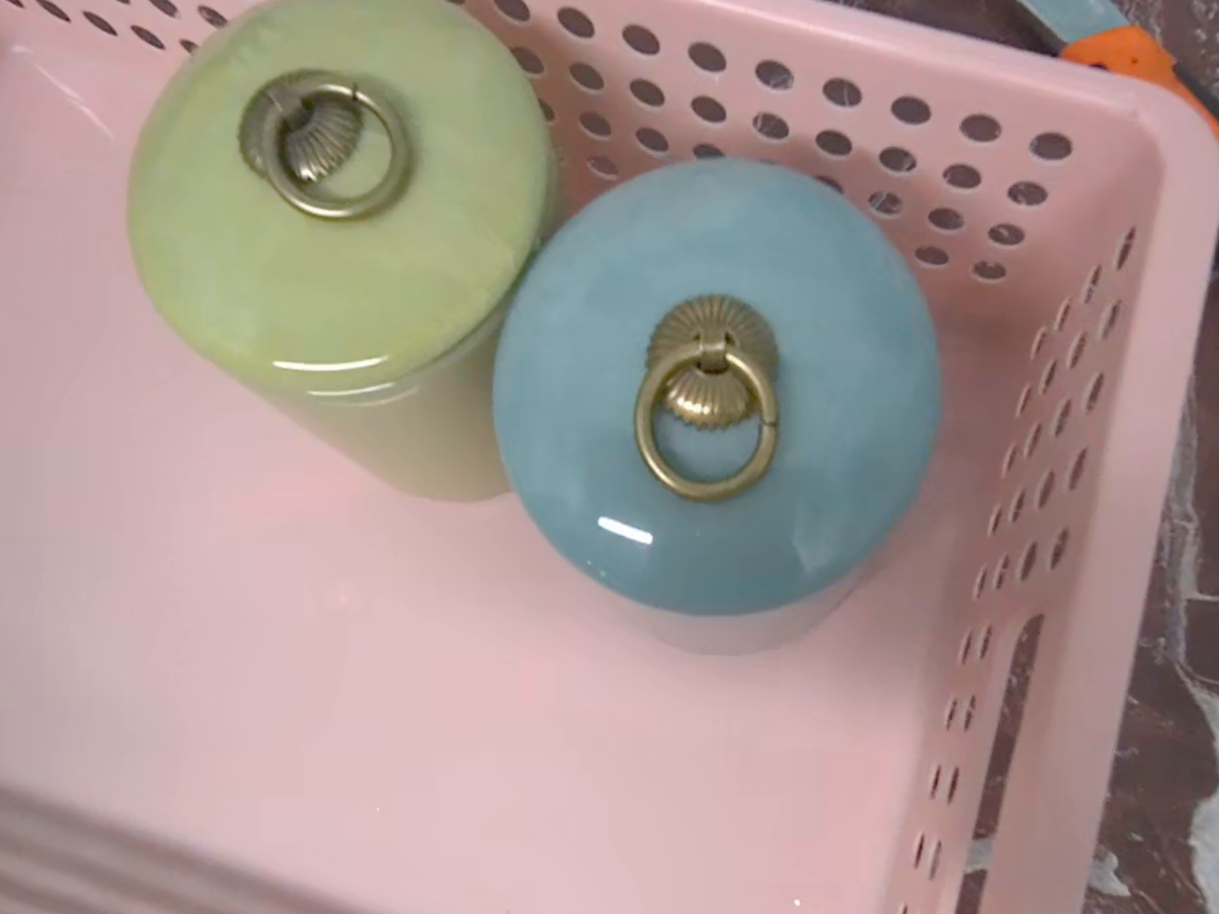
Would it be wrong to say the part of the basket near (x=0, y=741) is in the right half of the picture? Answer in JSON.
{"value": "yes"}
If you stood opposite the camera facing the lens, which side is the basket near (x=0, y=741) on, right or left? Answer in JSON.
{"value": "right"}
